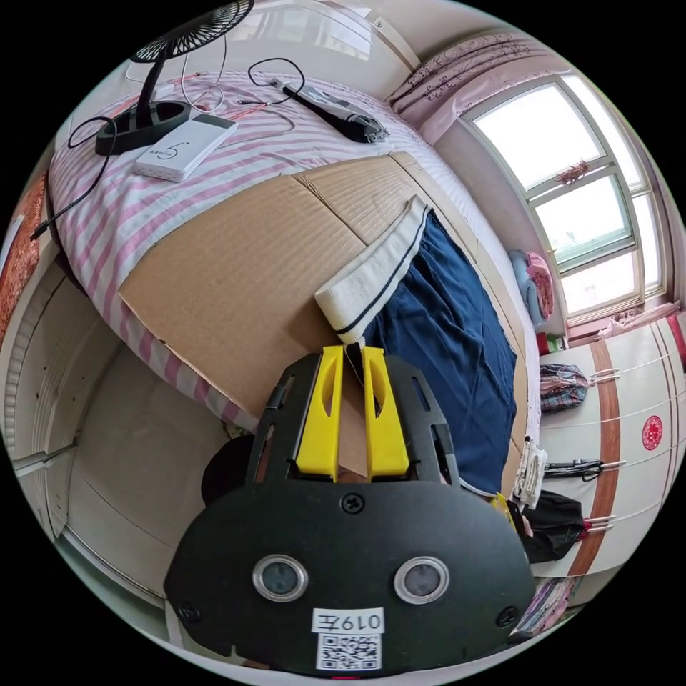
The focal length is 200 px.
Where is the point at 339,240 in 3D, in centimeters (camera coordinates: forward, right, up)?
(38.6, -1.3, 22.4)

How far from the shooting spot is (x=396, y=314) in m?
0.395

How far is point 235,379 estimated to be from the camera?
0.239 m

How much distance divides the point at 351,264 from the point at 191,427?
3.778ft

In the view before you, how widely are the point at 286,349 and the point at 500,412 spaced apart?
927 millimetres

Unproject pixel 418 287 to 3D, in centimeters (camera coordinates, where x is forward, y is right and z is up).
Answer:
(46.7, 17.9, 14.9)

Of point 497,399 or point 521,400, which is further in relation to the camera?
point 521,400

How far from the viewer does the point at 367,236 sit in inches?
17.28

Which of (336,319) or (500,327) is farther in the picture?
(500,327)

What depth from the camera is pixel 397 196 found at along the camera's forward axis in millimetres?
610

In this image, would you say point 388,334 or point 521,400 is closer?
point 388,334

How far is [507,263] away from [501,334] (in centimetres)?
191.9

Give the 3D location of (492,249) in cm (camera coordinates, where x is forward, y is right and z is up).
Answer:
(158.0, 149.1, 99.5)

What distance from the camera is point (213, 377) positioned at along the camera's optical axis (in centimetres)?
22.4

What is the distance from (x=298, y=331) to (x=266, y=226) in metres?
0.198

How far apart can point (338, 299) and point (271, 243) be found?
0.502ft

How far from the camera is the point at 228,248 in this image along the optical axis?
0.847ft

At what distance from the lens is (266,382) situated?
260mm

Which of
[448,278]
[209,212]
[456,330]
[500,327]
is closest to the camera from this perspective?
[209,212]

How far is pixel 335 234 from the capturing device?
1.256 feet

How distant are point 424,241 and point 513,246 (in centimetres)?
311.6

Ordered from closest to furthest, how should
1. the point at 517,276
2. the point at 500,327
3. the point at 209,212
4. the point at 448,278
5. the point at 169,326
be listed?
the point at 169,326 → the point at 209,212 → the point at 448,278 → the point at 500,327 → the point at 517,276

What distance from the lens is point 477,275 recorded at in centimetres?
86.0
